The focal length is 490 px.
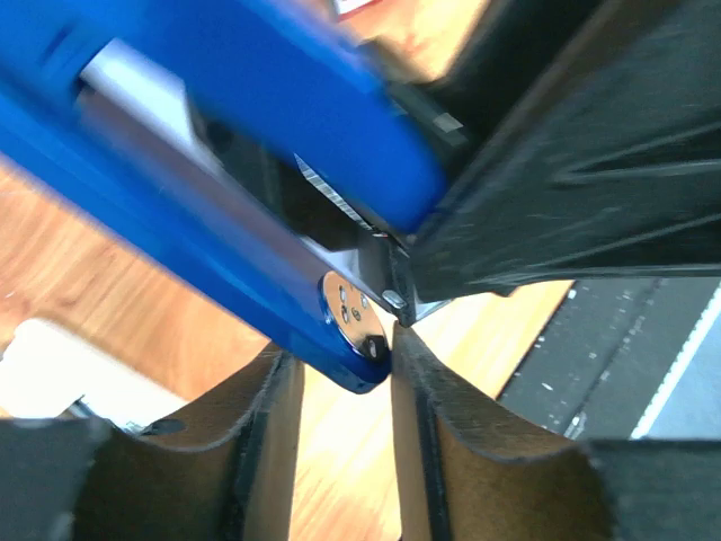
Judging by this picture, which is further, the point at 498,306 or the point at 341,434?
the point at 498,306

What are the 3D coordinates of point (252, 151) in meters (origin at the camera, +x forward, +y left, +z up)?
(0.096, 0.021, 0.023)

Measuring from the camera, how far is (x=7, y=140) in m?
0.074

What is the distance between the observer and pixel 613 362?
1.237ft

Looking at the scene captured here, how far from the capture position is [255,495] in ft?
0.218

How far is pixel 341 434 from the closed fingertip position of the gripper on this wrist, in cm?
18.4

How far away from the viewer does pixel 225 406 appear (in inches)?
3.26

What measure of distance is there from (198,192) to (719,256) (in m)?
0.101

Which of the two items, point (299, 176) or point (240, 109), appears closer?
point (240, 109)

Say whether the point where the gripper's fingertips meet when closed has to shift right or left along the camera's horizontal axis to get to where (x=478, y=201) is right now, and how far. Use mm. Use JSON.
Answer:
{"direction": "right", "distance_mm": 25}

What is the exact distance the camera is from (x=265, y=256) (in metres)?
0.107

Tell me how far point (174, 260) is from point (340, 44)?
0.051 meters

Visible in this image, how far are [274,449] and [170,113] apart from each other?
6.2cm

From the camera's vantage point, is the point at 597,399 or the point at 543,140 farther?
the point at 597,399

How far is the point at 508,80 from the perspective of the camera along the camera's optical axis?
107 mm

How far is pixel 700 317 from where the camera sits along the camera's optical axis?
40.6 centimetres

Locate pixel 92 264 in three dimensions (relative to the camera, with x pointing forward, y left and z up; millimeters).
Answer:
(264, 147, 3)

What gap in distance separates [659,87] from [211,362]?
0.263 meters

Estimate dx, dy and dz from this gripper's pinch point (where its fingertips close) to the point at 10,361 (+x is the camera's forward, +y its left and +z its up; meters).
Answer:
(0.078, 0.164, -0.025)

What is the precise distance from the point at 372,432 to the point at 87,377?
0.567ft

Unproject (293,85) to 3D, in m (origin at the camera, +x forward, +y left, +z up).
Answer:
(0.079, 0.011, 0.030)

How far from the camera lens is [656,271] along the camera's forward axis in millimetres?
96

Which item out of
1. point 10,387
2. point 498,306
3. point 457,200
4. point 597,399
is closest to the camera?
point 457,200

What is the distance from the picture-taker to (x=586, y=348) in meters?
0.371

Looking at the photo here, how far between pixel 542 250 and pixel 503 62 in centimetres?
4.2

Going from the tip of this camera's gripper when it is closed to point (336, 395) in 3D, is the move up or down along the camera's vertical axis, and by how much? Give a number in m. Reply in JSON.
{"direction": "down", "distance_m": 0.061}

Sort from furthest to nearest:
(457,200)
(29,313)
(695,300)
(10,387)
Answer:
(695,300)
(29,313)
(10,387)
(457,200)
